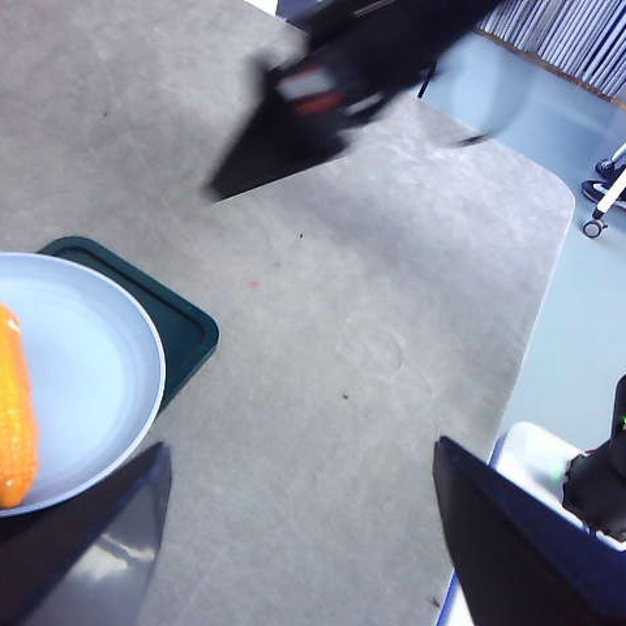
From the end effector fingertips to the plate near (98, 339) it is 0.37 meters.
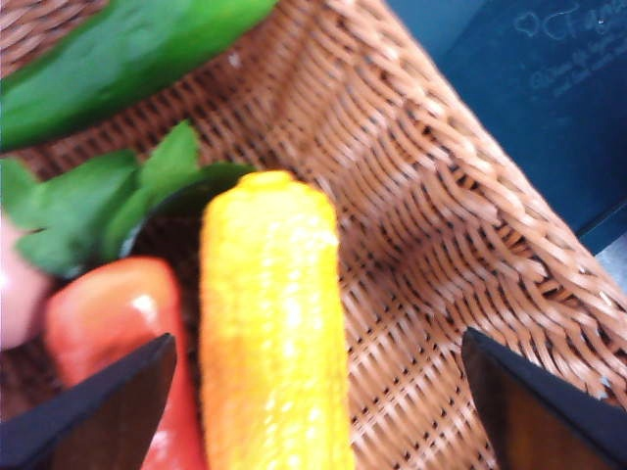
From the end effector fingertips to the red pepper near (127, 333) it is 0.06 meters.
